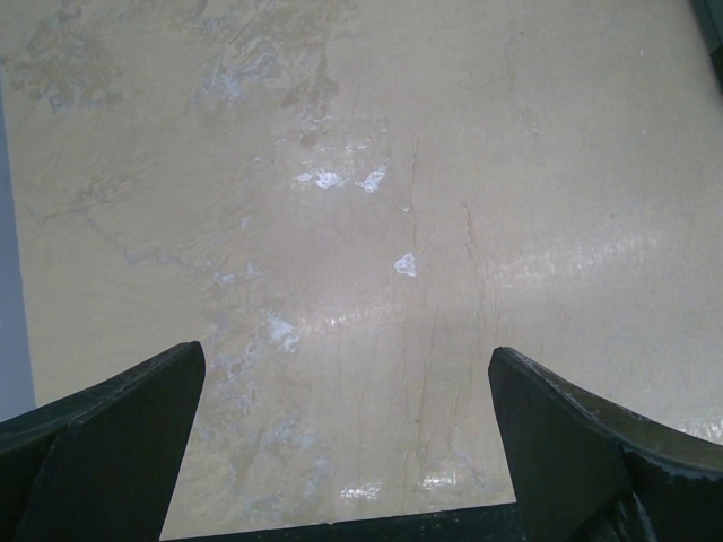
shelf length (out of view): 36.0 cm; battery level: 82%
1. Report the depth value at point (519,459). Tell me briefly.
The scene depth at point (519,459) is 11.8 cm.
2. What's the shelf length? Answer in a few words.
36.0 cm
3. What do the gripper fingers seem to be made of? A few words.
Dark plastic or rubber
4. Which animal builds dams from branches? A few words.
The beaver
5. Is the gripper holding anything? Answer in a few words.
No, it's empty.
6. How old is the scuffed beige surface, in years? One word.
Unknown
